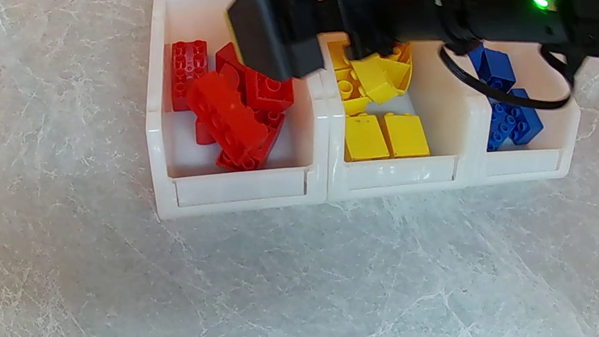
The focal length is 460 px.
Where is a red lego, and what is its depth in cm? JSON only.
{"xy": [232, 125], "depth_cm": 33.0}
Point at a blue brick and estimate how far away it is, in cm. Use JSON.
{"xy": [495, 68], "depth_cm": 41.3}
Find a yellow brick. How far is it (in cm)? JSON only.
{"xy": [403, 130], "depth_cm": 35.8}
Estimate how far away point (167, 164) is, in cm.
29.9
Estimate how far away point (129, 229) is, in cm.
32.5
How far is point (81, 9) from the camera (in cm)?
41.7
